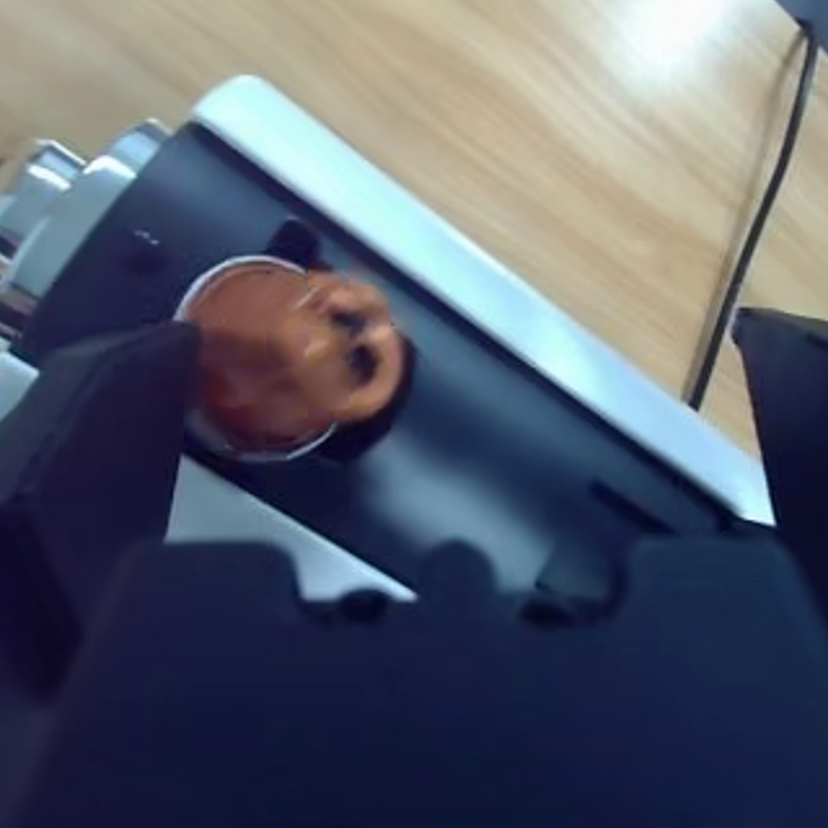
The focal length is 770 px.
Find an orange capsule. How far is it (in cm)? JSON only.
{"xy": [296, 350], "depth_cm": 12.7}
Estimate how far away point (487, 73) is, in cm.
39.1
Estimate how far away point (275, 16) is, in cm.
35.3
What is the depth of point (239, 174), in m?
0.138
